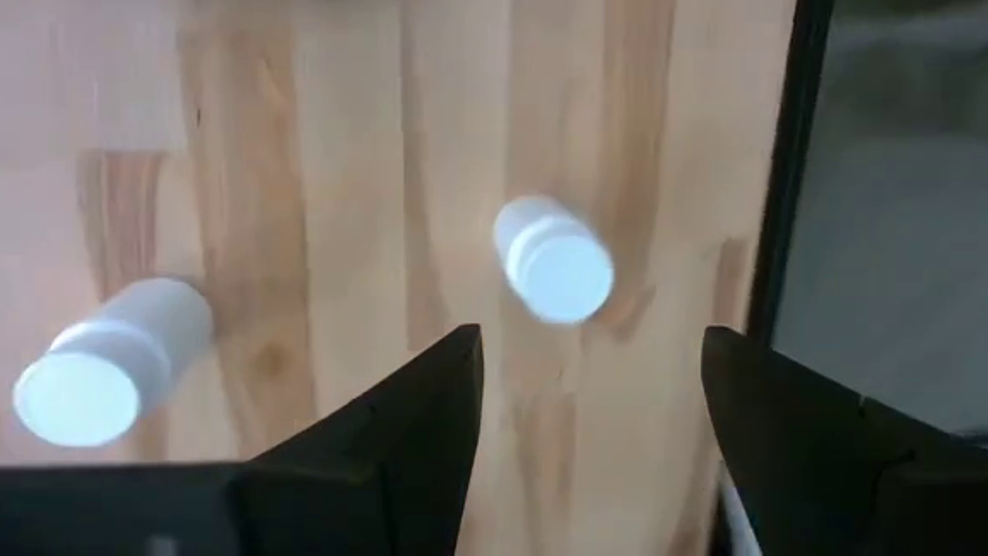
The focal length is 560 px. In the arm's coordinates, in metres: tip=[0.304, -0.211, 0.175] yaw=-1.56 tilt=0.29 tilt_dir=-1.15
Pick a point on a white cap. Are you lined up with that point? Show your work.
White cap: pixel (558, 262)
Going straight down, the gripper lands at: (471, 212)
Error right in the picture ≈ 0.022 m
Error up in the picture ≈ -0.008 m
Picture right, in the arm's axes = (cos(yaw), sin(yaw)) = (cos(-1.56), sin(-1.56)) = (0.011, -1.000)
Picture up, in the arm's axes = (-sin(yaw), cos(yaw)) = (1.000, 0.011)
Move = error right * picture right + error up * picture up = 0.022 * (0.011, -1.000) + (-0.008) * (1.000, 0.011) = (-0.008, -0.022) m
Goal = tip + move = (0.304, -0.211) + (-0.008, -0.022) = (0.296, -0.233) m
Distance to move = sqrt((-0.008)^2 + (-0.022)^2) = 0.023 m
Lined up (within 0.02 m)? 0.023 >= 0.02, so no
